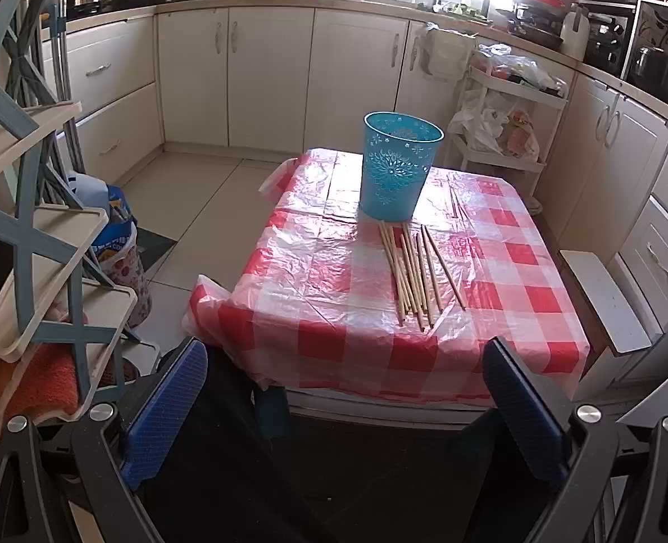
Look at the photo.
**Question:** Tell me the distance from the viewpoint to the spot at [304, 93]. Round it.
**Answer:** Approximately 131 cm.

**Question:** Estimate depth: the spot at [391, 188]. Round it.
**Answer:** Approximately 53 cm.

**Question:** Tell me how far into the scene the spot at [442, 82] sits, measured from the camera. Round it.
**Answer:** Approximately 118 cm.

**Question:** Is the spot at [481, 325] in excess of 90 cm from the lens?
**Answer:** No.

